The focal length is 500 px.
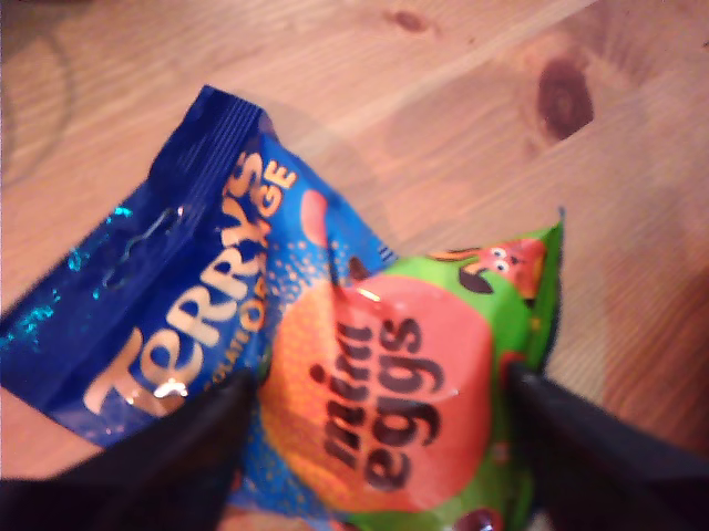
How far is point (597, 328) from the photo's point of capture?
167mm

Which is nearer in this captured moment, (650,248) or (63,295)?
(63,295)

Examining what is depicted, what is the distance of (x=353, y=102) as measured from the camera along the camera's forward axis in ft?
0.58

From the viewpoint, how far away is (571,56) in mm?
206

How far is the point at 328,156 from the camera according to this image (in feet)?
0.55

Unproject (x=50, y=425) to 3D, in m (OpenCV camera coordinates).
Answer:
(-0.078, 0.038, 0.125)

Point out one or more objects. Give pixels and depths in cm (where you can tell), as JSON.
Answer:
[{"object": "table", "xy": [443, 100], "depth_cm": 18.5}, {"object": "egg bag", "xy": [278, 354]}]

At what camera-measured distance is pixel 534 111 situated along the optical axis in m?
0.19

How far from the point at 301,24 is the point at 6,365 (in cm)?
14.3

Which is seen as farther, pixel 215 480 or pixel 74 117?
pixel 74 117

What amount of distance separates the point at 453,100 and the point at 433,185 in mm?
38

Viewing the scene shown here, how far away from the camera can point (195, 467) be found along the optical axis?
0.10 meters

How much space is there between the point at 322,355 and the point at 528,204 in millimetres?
105

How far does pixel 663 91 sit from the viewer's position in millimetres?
211

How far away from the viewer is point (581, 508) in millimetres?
96

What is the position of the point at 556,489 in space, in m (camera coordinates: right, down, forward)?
(0.041, 0.046, 0.105)

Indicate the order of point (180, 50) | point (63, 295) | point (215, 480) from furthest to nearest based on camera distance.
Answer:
point (180, 50) > point (63, 295) > point (215, 480)

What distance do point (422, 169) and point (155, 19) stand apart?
0.339 feet
